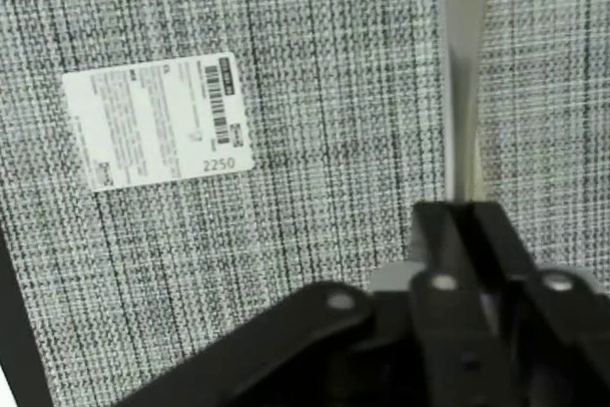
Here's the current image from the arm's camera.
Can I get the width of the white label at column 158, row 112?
61 mm
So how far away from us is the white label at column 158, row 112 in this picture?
264 mm
